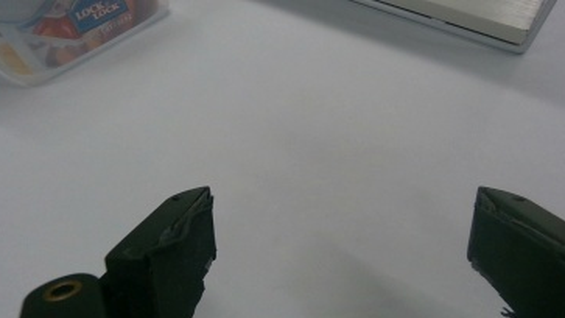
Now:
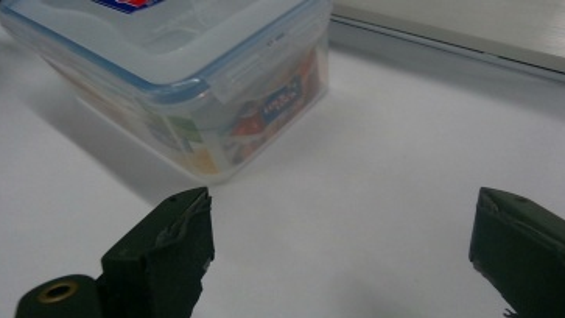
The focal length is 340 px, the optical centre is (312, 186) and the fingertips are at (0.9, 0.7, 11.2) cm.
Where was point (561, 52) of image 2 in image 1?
[502, 19]
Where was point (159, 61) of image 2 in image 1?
out of view
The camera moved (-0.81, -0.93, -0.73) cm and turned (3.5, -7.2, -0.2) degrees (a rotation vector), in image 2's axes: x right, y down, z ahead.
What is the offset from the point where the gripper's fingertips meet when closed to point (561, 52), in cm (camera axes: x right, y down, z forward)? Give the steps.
Match in image 1: (502, 19)
Lens distortion: small
Without the rotation = (502, 19) rotated by (-3.5, 7.2, 0.2) degrees = (556, 32)
Shift in y = 32 − 52 = -20 px
Pixels from centre = 32 − 186 = -154 px
Depth = (focal length × move down − pixels from centre × move ahead) / shift = (340 × (-0.93) − (-154) × (-0.73)) / (-20) = (-316.2 − 112.42) / (-20) = -428.62 / (-20) = 21.4 cm
Right of the camera ≈ 15.9 cm
Down from the camera ≈ -8.6 cm
From the fingertips = (right, down, depth) − fingertips = (15.9, -8.6, 21.4) − (0.9, 0.7, 11.2) = (15.0, -9.3, 10.2) cm
Between the fingers? no
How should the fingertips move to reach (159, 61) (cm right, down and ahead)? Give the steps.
Match in image 1: out of view, so can't triangulate
Depth by eye ≈ 14.8 cm
Right of the camera = (x − centre x) × depth / focal length = (159 − 312) × 14.8 / 340 = -6.7 cm
Down from the camera = (y − centre y) × depth / focal length = (61 − 186) × 14.8 / 340 = -5.4 cm
From the fingertips = (right, down, depth) − fingertips = (-6.7, -5.4, 14.8) − (0.9, 0.7, 11.2) = (-7.6, -6.1, 3.6) cm
Between the fingers? no
